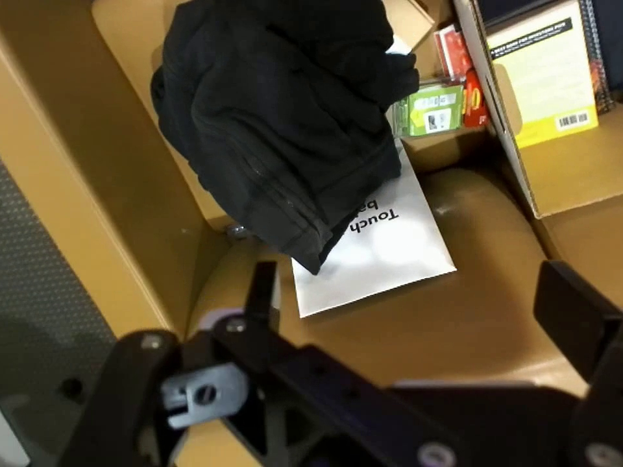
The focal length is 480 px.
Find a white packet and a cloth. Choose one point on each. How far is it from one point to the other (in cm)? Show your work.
White packet: at (378, 259), depth: about 69.6 cm
Cloth: at (287, 117), depth: about 63.9 cm
Offset across the image: about 23.3 cm
Depth offset = 69.6 - 63.9 = 5.7 cm
Straight-line distance = sqrt(offset across the image^2 + depth offset^2) = sqrt(23.3^2 + 5.7^2) = 24.0 cm
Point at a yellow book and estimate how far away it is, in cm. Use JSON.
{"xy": [546, 78], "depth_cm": 72.3}
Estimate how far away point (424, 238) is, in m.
0.691
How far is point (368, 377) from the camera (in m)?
0.573
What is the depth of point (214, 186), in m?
0.698
